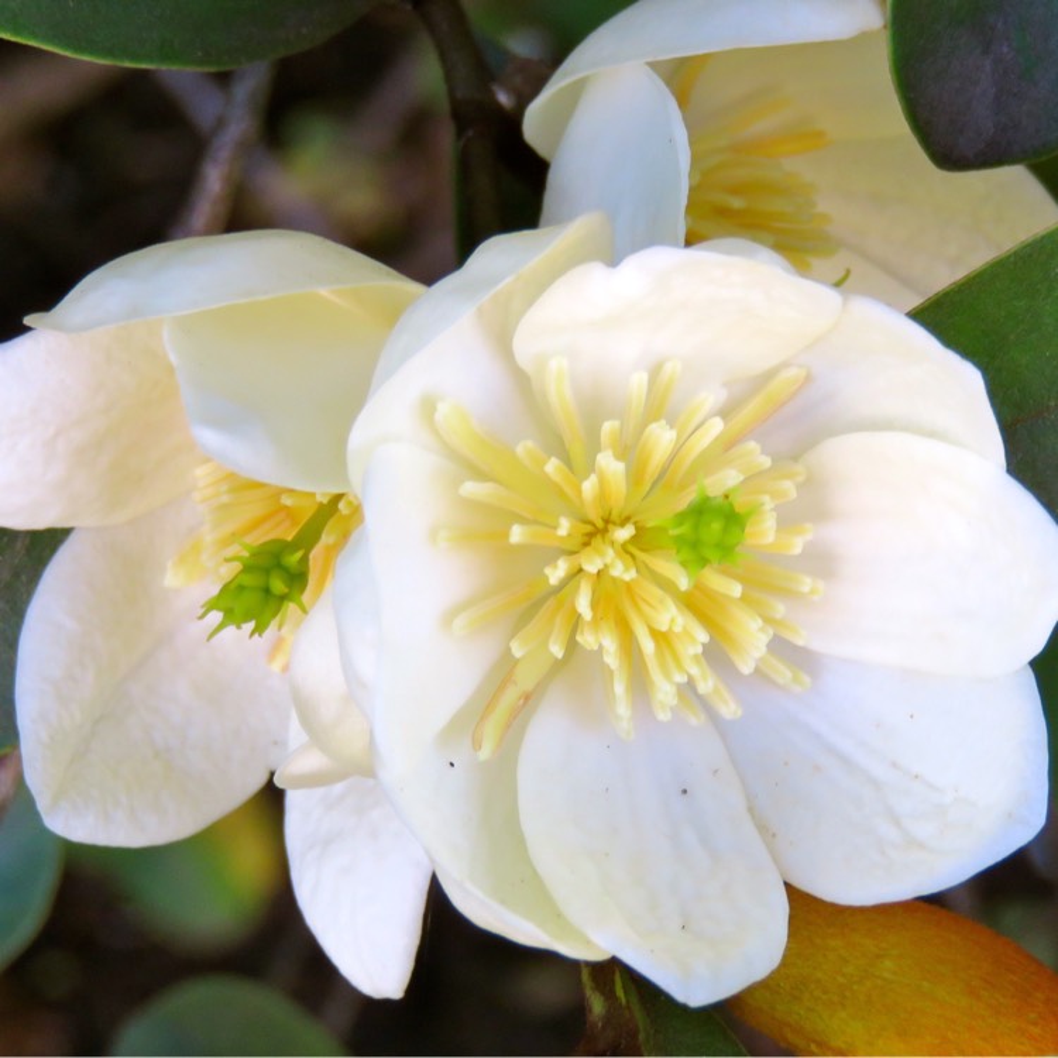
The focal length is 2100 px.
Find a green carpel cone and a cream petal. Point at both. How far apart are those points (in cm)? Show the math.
Green carpel cone: pixel (270, 577), depth ~ 19.0 cm
Cream petal: pixel (446, 686), depth ~ 18.7 cm
Difference in the image plane ~ 1.9 cm
Depth difference = 19.0 - 18.7 = 0.3 cm
Straight-line distance = sqrt(difference in the image plane**2 + depth difference**2) = sqrt(1.9**2 + 0.3**2) = 1.9 cm
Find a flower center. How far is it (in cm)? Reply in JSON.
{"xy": [638, 546], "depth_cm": 19.8}
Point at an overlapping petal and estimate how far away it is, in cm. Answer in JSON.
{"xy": [648, 838], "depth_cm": 19.5}
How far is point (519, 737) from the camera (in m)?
0.20
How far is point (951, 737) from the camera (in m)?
0.19
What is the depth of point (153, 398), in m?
0.20
